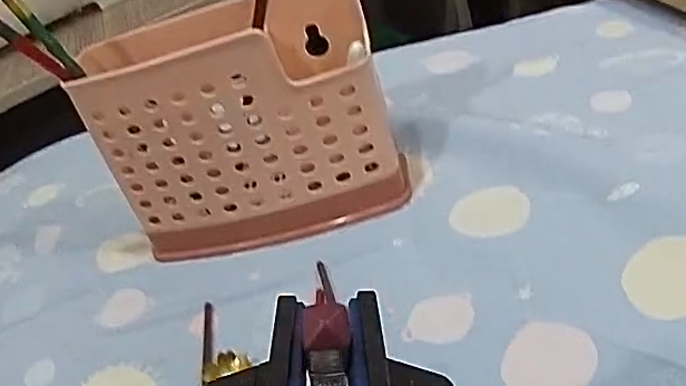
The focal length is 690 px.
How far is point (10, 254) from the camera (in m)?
0.534
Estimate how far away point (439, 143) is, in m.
0.480
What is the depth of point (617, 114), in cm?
44.7
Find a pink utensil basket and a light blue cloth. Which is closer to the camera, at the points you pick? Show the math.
Pink utensil basket: pixel (233, 136), depth ≈ 41.2 cm
Light blue cloth: pixel (659, 267), depth ≈ 33.1 cm
Compare the depths: 33.1 < 41.2
Closer: light blue cloth
